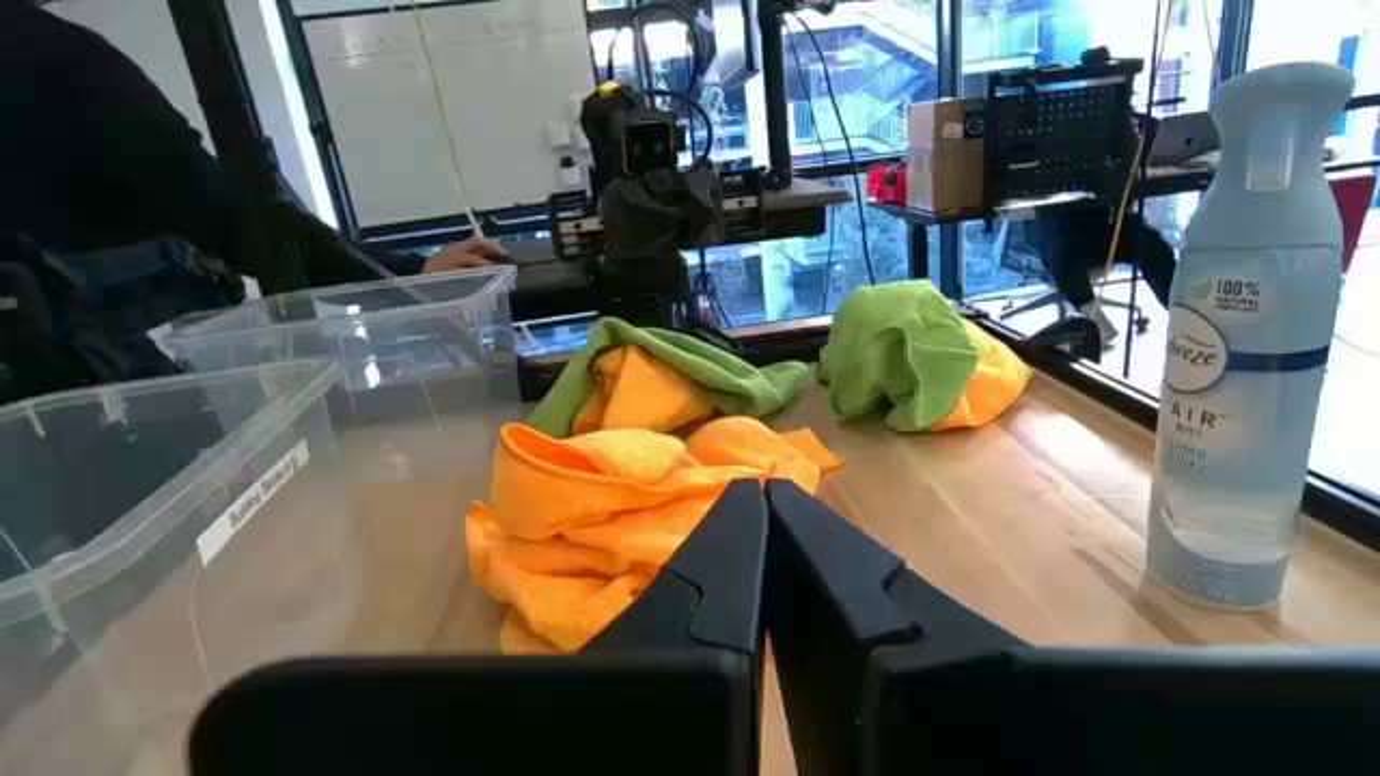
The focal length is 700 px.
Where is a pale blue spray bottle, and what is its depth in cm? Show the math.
Pixel: (1240, 324)
Endpoints: (1198, 602), (1298, 64)
Apparent size = √((1298 − 1198)² + (602 − 64)²) = 547 px
Real size ≈ 24.1 cm
Distance from the camera = focal length × real size ÷ apparent size = 700 × 24.1 ÷ 547 = 30.8 cm
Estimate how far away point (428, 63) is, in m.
3.328
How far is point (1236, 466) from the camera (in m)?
0.311
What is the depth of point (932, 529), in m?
0.437
